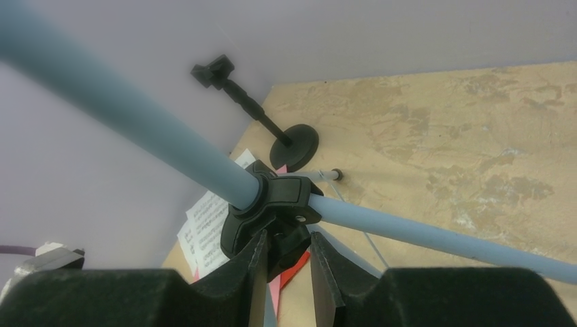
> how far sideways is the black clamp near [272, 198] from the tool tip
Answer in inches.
left: 0.3 inches
